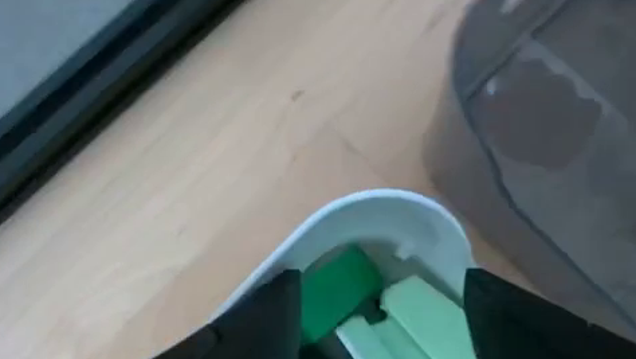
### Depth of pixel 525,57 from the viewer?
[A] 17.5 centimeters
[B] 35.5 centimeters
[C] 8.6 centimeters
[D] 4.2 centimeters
A

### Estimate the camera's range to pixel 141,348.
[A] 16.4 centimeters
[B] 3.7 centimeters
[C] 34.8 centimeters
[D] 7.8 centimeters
A

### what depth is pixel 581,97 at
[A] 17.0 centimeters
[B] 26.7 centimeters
A

